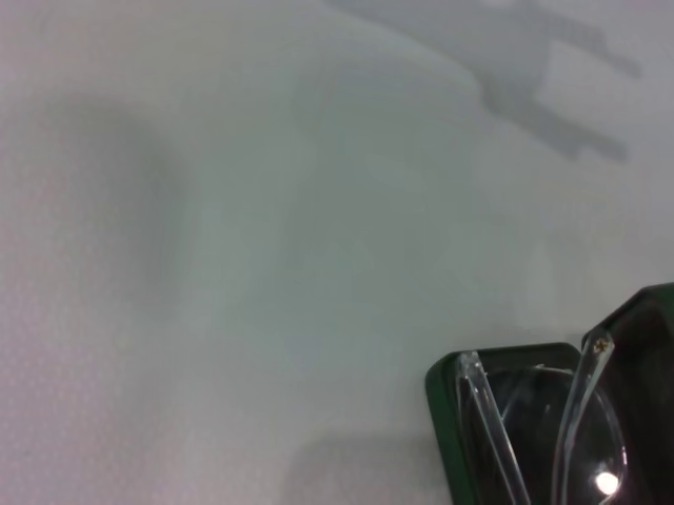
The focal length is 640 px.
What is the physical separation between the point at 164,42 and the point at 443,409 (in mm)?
191

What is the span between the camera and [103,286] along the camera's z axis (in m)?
0.219

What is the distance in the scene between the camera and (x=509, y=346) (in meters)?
0.265

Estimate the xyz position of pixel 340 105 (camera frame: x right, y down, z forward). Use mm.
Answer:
(-2, -69, 295)

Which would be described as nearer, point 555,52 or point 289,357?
point 289,357

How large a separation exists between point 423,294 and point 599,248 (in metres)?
0.104

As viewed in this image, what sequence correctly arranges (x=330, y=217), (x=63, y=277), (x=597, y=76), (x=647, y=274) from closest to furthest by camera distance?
(x=63, y=277) → (x=330, y=217) → (x=647, y=274) → (x=597, y=76)

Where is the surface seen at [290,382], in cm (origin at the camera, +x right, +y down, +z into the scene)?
(-1.9, 4.5, 22.6)

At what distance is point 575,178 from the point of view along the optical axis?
1.074 feet

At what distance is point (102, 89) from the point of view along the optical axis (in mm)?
255

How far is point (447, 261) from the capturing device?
0.275 metres

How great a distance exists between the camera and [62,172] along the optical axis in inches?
9.20

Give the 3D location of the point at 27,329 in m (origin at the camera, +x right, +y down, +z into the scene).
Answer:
(-0.101, 0.024, 0.205)

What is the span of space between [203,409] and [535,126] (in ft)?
0.736

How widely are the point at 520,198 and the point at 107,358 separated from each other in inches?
7.83

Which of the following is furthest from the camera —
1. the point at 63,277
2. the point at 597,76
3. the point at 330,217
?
the point at 597,76

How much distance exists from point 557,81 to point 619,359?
0.189 metres

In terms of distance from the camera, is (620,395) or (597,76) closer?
(620,395)

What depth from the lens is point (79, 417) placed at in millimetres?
199

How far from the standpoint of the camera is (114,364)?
0.686 ft

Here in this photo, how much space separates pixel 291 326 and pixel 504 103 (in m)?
0.178

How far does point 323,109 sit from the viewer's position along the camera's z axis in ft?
0.951
